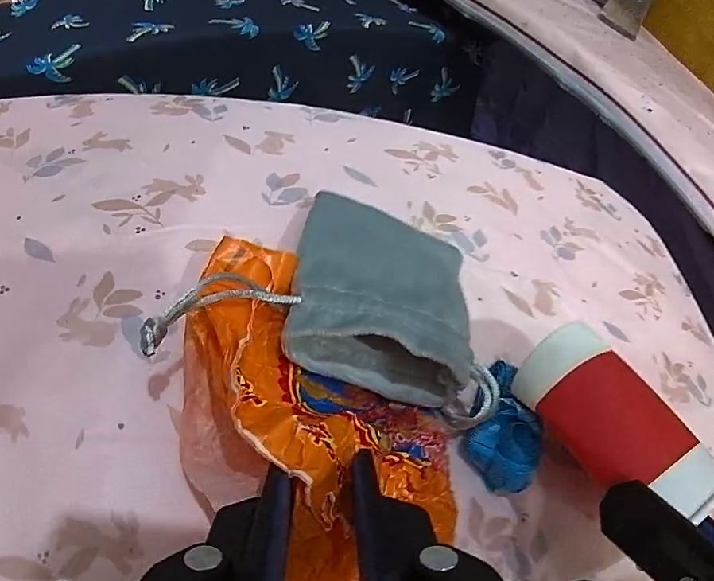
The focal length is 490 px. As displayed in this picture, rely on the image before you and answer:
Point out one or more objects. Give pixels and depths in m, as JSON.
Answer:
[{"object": "cup", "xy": [613, 409], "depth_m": 0.138}, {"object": "small blue crumpled scrap", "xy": [506, 446], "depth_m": 0.171}, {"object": "crumpled orange plastic wrapper", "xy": [319, 418], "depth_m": 0.129}, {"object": "dark blue cloth", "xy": [238, 34], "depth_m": 0.421}, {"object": "grey drawstring pouch", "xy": [374, 297], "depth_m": 0.167}]

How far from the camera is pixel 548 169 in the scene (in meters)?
0.332

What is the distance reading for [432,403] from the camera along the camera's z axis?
0.151 m

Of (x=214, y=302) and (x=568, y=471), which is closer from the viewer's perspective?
(x=214, y=302)

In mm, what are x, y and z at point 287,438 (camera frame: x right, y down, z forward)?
(-17, 37, 119)

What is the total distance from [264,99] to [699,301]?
22.40 inches

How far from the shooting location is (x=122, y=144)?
0.226 metres

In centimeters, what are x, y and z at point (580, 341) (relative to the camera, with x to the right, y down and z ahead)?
(7.9, 1.6, 15.9)

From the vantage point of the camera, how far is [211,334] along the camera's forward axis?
139mm

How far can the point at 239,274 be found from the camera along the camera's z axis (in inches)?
6.08

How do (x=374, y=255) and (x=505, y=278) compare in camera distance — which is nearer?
(x=374, y=255)

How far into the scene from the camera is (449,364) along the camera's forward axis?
0.501ft

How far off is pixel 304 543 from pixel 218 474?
4.3 cm

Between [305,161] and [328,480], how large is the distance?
0.583 ft

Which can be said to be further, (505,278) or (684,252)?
(684,252)

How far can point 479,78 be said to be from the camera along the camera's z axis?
665 mm

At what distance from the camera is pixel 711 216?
14.43 inches

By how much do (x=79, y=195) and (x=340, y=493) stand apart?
0.582 feet
